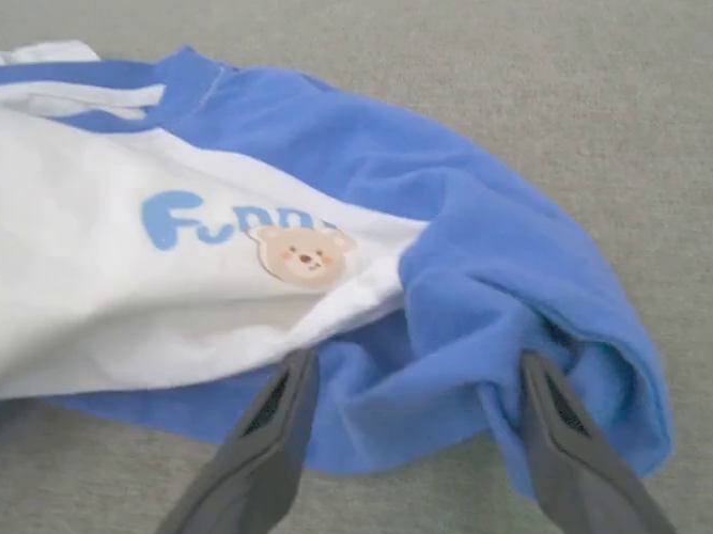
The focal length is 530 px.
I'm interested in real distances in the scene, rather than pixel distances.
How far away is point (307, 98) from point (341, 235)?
2.88 inches

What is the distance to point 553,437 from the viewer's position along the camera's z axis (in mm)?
80

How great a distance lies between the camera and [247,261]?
14.7 centimetres

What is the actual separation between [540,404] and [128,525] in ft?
0.403

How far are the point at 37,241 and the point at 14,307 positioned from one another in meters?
0.019

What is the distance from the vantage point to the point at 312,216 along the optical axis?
0.159 metres

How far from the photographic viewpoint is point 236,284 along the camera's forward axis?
5.70 inches

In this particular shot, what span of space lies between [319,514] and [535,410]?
7.9 centimetres

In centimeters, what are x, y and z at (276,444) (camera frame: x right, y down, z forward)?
(-1.3, 2.9, 8.5)

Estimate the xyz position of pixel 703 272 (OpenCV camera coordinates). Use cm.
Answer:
(11.3, 0.2, 16.0)

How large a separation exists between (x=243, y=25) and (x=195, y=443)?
0.240m

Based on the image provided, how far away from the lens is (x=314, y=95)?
204mm

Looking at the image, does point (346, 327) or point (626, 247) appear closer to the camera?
point (346, 327)

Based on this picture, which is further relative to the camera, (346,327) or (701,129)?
(701,129)

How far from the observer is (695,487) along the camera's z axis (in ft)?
0.409

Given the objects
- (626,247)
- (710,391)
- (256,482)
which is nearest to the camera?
(256,482)

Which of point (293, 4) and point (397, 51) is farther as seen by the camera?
point (293, 4)

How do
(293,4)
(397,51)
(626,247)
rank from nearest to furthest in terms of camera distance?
(626,247) → (397,51) → (293,4)

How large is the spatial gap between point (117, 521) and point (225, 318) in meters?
0.064

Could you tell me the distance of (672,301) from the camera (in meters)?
0.156

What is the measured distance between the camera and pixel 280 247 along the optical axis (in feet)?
0.495

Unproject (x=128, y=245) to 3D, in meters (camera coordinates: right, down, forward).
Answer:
(-0.060, -0.005, 0.148)

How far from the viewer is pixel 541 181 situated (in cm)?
19.5
